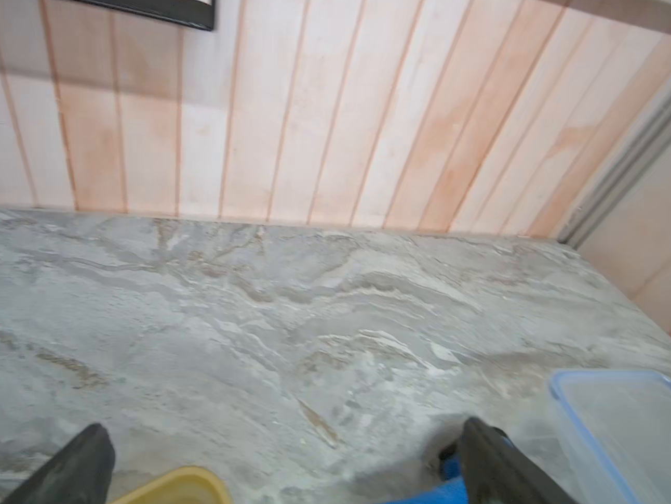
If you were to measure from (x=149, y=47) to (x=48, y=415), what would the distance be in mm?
357

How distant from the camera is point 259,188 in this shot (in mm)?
512

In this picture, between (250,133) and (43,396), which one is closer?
(43,396)

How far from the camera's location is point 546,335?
0.517 metres

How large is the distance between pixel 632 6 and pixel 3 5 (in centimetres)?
76.7

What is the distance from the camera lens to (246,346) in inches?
14.00

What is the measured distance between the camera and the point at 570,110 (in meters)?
0.606

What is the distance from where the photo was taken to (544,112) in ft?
1.947

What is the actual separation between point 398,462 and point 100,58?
1.608ft

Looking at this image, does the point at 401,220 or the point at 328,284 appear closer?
the point at 328,284

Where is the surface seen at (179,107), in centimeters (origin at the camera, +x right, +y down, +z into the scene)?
(-19.7, -17.0, 40.8)

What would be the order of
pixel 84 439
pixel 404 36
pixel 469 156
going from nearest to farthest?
pixel 84 439 < pixel 404 36 < pixel 469 156

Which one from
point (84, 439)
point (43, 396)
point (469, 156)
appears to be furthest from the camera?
point (469, 156)

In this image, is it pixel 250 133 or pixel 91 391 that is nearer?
pixel 91 391

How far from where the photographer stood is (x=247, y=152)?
47.5cm

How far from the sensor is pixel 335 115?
488mm

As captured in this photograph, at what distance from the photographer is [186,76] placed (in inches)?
15.43

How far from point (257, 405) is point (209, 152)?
0.309 m

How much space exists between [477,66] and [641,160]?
0.372m

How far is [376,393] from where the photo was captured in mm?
366

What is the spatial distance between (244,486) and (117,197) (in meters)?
0.377

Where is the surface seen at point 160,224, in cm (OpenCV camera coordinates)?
(-23.7, -3.5, 43.9)

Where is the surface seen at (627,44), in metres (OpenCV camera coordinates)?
(0.413, -0.282, 0.562)
